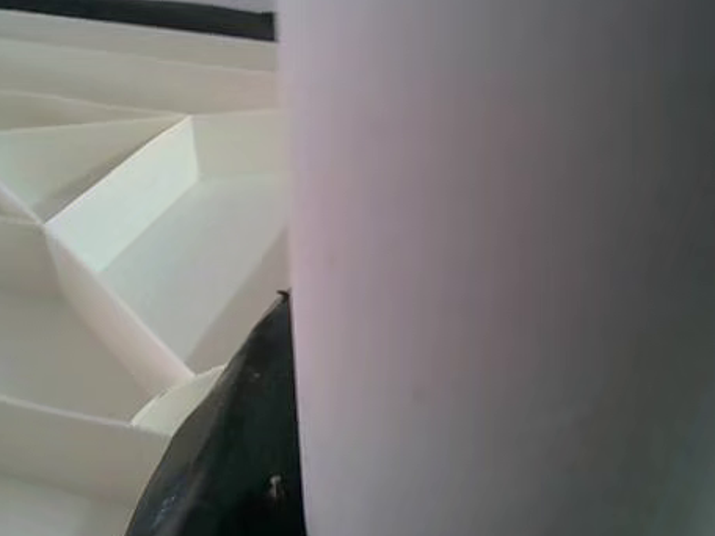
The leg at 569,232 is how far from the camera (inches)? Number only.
1.7

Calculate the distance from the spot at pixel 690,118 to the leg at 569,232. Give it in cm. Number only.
1.1

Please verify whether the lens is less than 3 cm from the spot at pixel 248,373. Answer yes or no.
No.

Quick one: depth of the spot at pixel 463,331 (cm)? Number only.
5.0

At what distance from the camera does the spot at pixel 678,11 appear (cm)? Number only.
3.7

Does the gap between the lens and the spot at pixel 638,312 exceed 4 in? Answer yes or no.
No.

